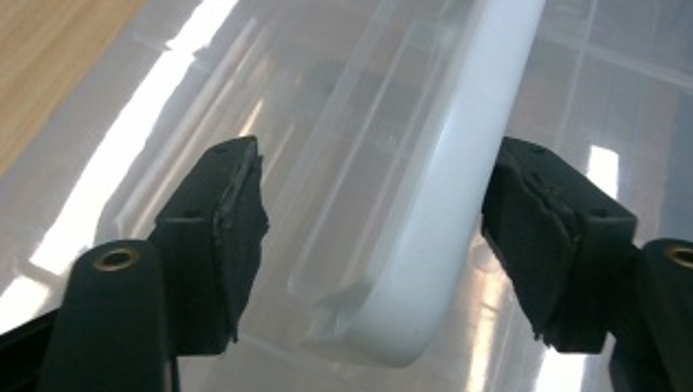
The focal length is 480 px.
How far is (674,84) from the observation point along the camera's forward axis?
0.380 metres

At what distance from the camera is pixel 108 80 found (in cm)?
33.9

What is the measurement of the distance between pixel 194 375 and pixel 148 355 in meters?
0.238

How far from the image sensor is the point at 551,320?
0.085 meters

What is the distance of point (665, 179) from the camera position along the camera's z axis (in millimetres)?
347

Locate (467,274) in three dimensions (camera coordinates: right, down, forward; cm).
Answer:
(7.7, 4.9, 30.6)

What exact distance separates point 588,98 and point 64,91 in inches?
15.25

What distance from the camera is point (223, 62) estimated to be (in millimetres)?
353

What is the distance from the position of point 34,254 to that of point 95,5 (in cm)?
19.8

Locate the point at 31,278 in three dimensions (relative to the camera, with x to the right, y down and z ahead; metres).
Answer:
(-0.188, 0.049, 0.282)

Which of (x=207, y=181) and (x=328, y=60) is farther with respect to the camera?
(x=328, y=60)

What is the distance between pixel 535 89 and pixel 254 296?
0.843ft

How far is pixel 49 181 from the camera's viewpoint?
0.306 meters

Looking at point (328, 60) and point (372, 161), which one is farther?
point (328, 60)

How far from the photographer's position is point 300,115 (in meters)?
0.340

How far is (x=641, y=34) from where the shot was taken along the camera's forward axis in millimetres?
397

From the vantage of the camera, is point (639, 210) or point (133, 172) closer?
point (133, 172)

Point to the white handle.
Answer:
(491, 102)
